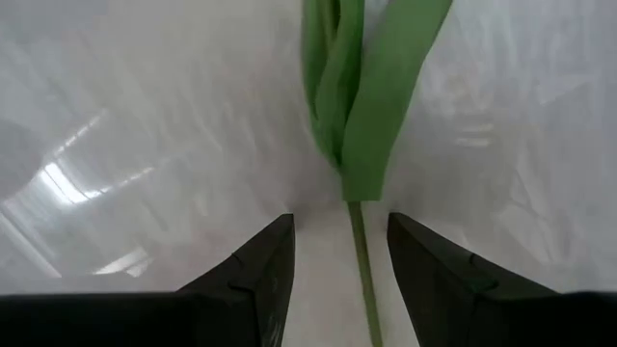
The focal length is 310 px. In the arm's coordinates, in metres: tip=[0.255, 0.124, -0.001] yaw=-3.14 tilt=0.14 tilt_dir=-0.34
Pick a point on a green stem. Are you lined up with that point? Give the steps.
Green stem: at (354, 205)
Spot straight below the gripper: (342, 223)
Error right in the image: about 0.004 m
Error up in the image: about 0.008 m
Image right, in the arm's axes = (cos(yaw), sin(yaw)) = (cos(-3.14), sin(-3.14)) = (-1.000, -0.002)
Image up, in the arm's axes = (-sin(yaw), cos(yaw)) = (0.002, -1.000)
Move = error right * image right + error up * image up = 0.004 * (-1.000, -0.002) + 0.008 * (0.002, -1.000) = (-0.004, -0.008) m
Target = tip + move = (0.255, 0.124) + (-0.004, -0.008) = (0.251, 0.116) m
Length of the move = sqrt((-0.004)^2 + (-0.008)^2) = 0.009 m
Lined up (within 0.02 m)? 0.009 < 0.02, so yes
